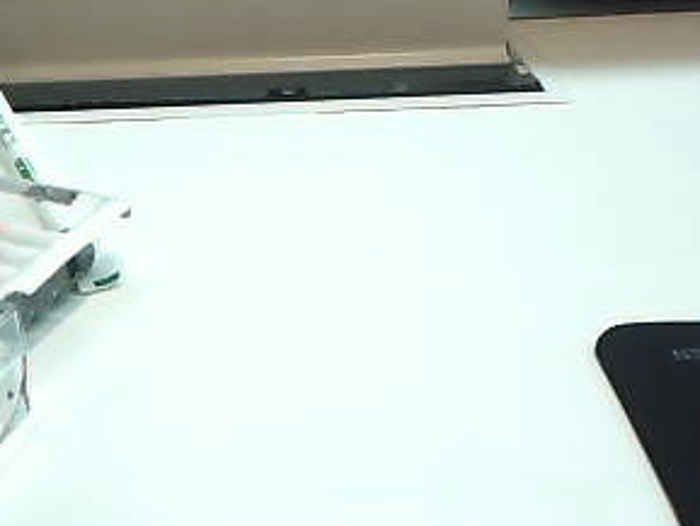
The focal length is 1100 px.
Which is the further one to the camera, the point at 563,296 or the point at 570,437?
the point at 563,296

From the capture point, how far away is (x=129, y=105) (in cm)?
62.9

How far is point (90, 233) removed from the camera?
42.7 centimetres

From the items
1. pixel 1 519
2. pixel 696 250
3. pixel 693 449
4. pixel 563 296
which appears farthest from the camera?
pixel 696 250

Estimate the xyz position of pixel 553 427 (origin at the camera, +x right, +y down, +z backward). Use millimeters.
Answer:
(67, 54, -376)

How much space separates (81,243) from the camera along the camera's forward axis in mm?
419

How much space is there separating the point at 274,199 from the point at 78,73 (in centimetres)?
22.1

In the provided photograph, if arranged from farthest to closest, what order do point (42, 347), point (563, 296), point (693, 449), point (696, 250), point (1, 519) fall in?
point (696, 250)
point (563, 296)
point (42, 347)
point (693, 449)
point (1, 519)

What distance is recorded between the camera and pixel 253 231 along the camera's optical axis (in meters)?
0.493

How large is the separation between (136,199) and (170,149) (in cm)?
6.1

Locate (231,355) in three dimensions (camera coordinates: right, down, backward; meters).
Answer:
(-0.044, 0.034, -0.408)

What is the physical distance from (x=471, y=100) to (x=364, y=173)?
4.56 inches

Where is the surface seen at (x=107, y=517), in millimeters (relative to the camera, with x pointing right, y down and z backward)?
(-73, 77, -331)

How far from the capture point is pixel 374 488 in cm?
34.7

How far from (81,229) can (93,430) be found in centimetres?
9.4

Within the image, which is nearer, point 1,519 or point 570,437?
point 1,519

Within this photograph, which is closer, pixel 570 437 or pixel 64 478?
pixel 64 478

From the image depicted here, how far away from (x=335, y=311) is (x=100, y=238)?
0.106 metres

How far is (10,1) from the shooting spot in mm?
660

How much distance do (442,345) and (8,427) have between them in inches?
6.30

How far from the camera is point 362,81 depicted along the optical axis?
2.176 feet

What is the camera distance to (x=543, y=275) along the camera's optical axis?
464 millimetres

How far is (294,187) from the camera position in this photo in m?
0.534
